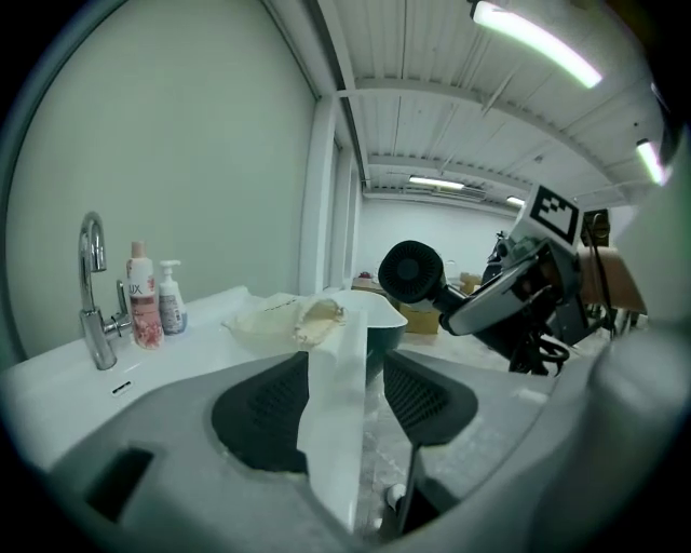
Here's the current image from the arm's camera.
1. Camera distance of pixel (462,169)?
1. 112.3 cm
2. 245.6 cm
2. 245.6 cm
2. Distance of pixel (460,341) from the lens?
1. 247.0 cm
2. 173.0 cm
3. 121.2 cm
2. 173.0 cm
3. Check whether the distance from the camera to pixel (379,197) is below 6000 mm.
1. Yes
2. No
1. Yes
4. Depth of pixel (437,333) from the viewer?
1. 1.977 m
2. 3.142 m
1. 1.977 m
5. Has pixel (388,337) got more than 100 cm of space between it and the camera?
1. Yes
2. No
2. No
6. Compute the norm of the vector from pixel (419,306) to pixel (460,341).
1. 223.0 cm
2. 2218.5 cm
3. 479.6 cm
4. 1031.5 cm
1. 223.0 cm
